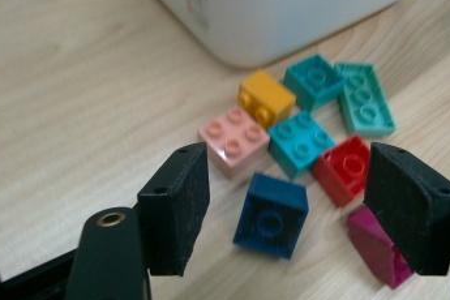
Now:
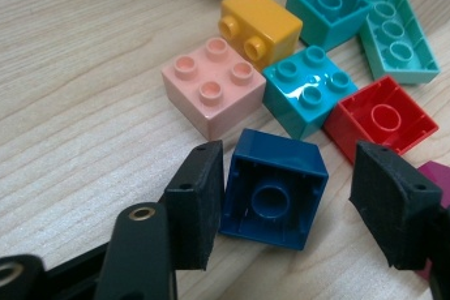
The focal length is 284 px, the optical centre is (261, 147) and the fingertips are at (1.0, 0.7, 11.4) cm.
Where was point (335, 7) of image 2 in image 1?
[320, 81]
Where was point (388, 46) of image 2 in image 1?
[359, 108]
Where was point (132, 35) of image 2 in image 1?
[171, 98]
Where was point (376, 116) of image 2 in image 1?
[346, 164]
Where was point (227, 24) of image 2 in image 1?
[243, 98]
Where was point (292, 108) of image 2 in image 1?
[288, 158]
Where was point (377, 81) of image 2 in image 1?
[349, 138]
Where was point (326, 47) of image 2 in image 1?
[313, 109]
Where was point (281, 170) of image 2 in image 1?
[277, 204]
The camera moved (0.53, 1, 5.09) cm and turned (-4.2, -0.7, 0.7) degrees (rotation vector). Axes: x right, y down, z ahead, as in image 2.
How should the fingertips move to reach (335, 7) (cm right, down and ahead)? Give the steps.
In image 1: (320, 81)
Lens distortion: small
Corrected for the turn = (320, 81) rotated by (4.2, 0.7, -0.7) degrees = (324, 58)
Parallax in y = 58 - 7 = 51 px
Pixels from centre = 58 - 147 = -89 px
Depth = (focal length * move down - pixels from centre * move ahead) / parallax = (284 * 1 - (-89) * 5.09) / 51 = (284 - (-453.01)) / 51 = 737.01 / 51 = 14.5 cm
Right of the camera ~ 3.8 cm
Down from the camera ~ -7.3 cm
Offset = (right, down, depth) - fingertips = (3.8, -7.3, 14.5) - (1.0, 0.7, 11.4) = (2.8, -8.0, 3.1) cm
If I closed now, would that point be between the fingertips? no
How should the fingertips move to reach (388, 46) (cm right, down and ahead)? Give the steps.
In image 1: (359, 108)
Lens distortion: small
Corrected for the turn = (359, 108) rotated by (4.2, 0.7, -0.7) degrees = (364, 85)
Parallax in y = 85 - 46 = 39 px
Pixels from centre = 85 - 147 = -62 px
Depth = (focal length * move down - pixels from centre * move ahead) / parallax = (284 * 1 - (-62) * 5.09) / 39 = (284 - (-315.58)) / 39 = 599.58 / 39 = 15.4 cm
Right of the camera = (x - centre x) * depth / focal length = (388 - 261) * 15.4 / 284 = 6.9 cm
Down from the camera = (y - centre y) * depth / focal length = (46 - 147) * 15.4 / 284 = -5.5 cm
Offset = (right, down, depth) - fingertips = (6.9, -5.5, 15.4) - (1.0, 0.7, 11.4) = (5.9, -6.2, 4.0) cm
If I closed now, would that point be between the fingertips? no
